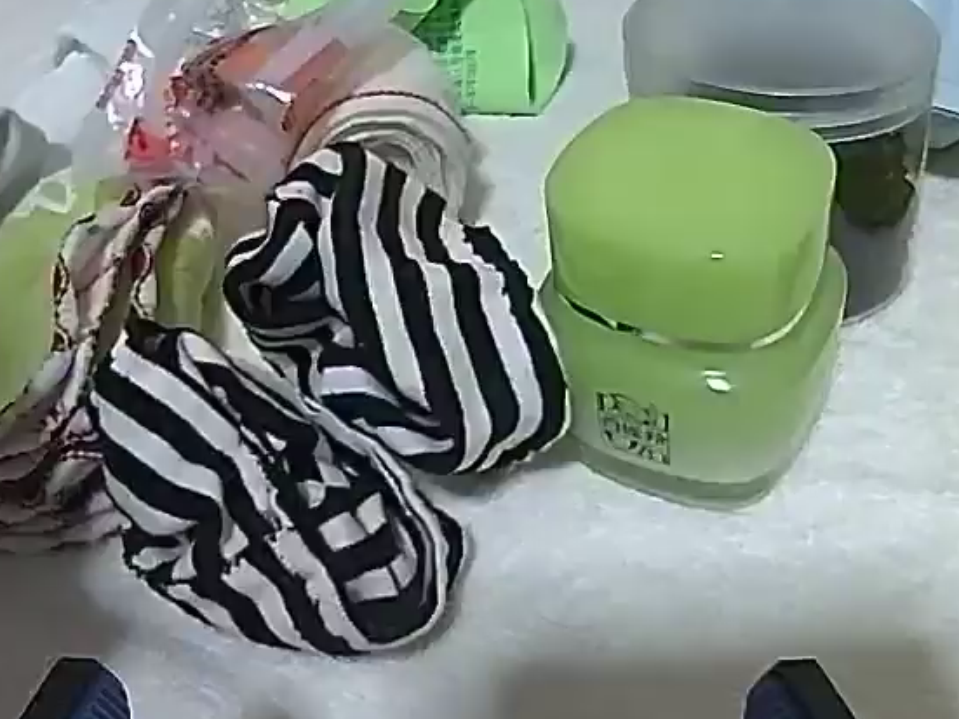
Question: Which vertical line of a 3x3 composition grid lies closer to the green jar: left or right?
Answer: Right

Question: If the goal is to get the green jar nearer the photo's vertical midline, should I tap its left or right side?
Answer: Right

